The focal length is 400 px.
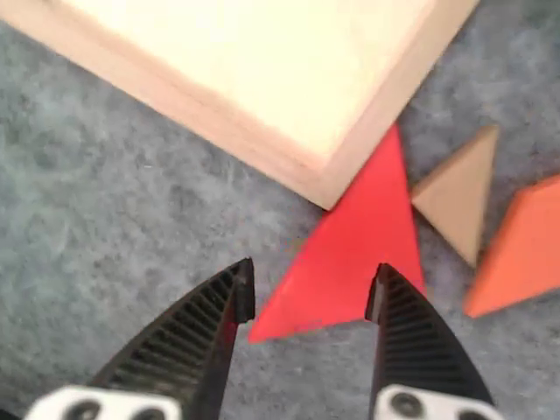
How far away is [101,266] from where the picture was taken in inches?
6.08

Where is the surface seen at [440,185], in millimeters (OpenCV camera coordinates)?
(56, -7, 136)

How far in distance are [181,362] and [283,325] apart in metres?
0.077

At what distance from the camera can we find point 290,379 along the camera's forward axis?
0.175m

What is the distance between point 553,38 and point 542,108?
0.022m

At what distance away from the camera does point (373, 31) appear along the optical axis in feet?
0.397

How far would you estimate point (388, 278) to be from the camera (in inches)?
4.56

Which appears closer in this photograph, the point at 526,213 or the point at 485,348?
the point at 526,213

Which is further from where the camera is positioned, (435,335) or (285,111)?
(285,111)

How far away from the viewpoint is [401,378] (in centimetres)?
8.1

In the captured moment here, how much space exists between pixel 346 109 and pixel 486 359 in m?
0.124

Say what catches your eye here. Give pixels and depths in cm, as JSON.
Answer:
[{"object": "small tan triangle", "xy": [455, 193], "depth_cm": 13.7}, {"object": "red triangle", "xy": [349, 253], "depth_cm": 14.5}]

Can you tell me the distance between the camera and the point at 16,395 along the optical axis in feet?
0.593

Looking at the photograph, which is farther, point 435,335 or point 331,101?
point 331,101

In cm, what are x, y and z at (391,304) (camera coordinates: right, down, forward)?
(3.0, 2.6, 10.5)

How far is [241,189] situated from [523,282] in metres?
0.109

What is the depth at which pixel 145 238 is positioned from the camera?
150mm

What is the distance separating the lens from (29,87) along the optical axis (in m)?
0.130
